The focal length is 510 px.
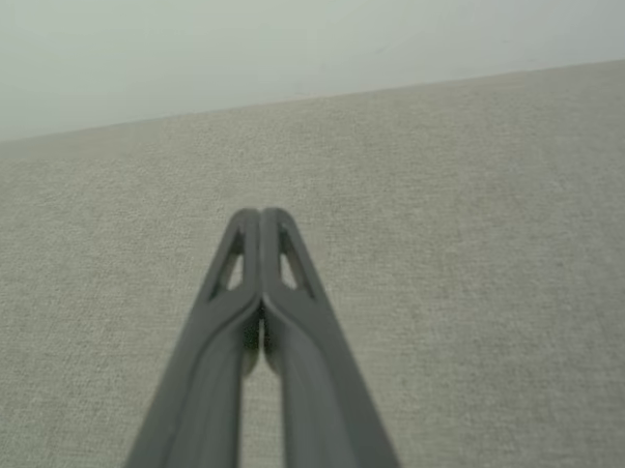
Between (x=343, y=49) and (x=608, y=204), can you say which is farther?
(x=343, y=49)

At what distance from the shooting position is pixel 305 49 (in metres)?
0.632

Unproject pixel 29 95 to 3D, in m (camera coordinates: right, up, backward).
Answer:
(-0.424, 0.207, -0.705)

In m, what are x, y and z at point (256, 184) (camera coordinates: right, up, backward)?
(-0.042, 0.037, -0.373)

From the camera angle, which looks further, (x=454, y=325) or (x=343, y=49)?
(x=343, y=49)

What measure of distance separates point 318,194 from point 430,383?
0.157 meters

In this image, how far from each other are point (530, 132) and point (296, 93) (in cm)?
36.1

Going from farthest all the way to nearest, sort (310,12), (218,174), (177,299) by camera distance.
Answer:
1. (310,12)
2. (218,174)
3. (177,299)

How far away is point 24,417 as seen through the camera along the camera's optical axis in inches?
9.87

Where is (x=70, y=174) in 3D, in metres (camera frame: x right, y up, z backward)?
(-0.221, 0.054, -0.441)

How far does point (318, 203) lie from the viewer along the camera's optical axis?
1.129 feet

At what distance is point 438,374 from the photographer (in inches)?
9.42

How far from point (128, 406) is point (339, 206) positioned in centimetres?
17.4

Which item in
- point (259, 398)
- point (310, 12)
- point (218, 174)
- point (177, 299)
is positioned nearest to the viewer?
point (259, 398)

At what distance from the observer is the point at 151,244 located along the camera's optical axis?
0.335 m

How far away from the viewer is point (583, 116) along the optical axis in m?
0.382

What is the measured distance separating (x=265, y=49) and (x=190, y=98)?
0.436 feet

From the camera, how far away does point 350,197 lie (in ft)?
1.124

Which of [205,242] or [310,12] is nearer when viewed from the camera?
[205,242]

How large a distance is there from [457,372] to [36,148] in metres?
0.483

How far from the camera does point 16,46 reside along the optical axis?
25.86 inches

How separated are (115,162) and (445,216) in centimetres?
29.7

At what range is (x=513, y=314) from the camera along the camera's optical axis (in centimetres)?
25.7
